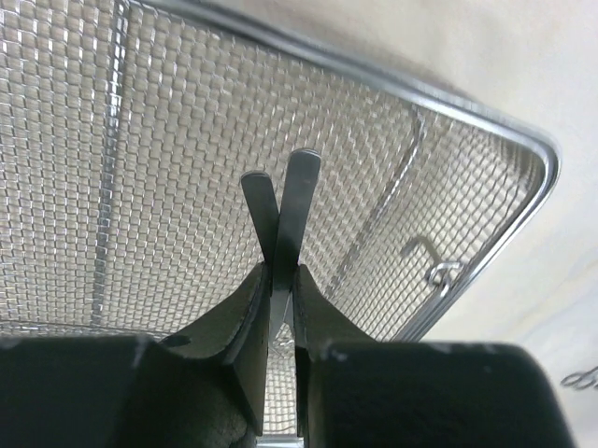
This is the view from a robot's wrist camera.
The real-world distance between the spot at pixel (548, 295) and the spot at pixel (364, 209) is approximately 217 millimetres.
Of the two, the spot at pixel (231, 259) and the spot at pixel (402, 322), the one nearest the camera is the spot at pixel (402, 322).
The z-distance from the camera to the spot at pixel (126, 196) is 192 millimetres.
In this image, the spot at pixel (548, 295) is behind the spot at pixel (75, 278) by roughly 98 millimetres.
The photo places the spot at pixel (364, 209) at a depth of 222 millimetres.
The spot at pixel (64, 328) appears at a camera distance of 248 millimetres.
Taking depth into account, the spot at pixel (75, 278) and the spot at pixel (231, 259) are 95 millimetres apart.
